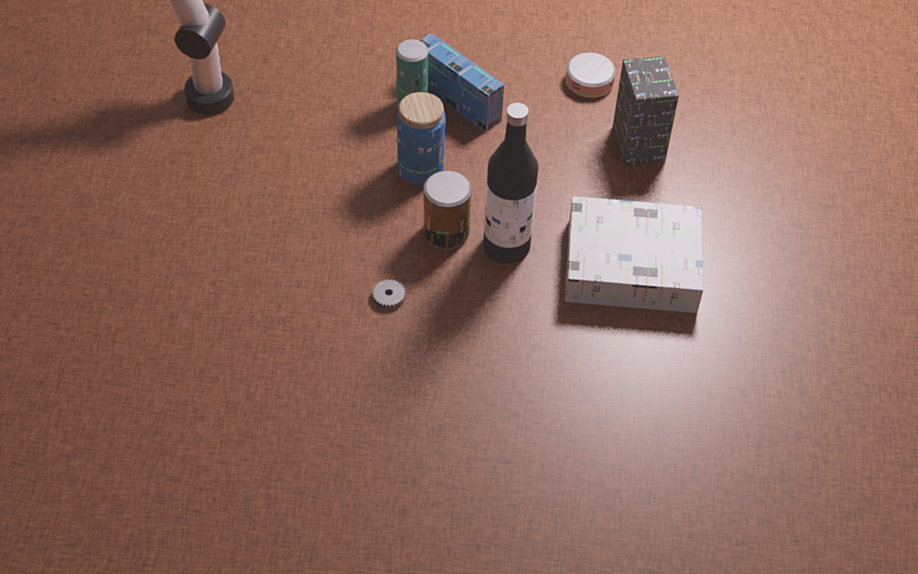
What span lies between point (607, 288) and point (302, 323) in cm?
46.8

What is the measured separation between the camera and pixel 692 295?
2179mm

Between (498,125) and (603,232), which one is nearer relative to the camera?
(603,232)

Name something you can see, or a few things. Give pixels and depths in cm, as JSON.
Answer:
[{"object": "box", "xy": [463, 85], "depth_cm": 240.6}, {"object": "can", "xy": [411, 69], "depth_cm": 236.7}]

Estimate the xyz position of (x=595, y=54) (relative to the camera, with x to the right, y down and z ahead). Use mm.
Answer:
(240, -407, 2515)

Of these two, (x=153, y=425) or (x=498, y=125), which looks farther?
(x=498, y=125)

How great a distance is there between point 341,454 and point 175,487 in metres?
0.23

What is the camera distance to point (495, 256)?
7.400 feet

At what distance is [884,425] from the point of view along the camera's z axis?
209.3 centimetres

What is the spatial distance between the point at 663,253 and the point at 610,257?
0.08 m

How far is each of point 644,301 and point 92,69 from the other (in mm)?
1056

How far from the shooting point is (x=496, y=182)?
2.13 m

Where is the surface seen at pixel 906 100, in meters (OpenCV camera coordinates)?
(0.784, -0.326, 2.514)

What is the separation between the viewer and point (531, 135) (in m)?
2.44

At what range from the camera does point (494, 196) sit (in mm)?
2154

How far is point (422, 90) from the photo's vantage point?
7.918 feet

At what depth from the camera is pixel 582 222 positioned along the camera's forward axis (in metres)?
2.24
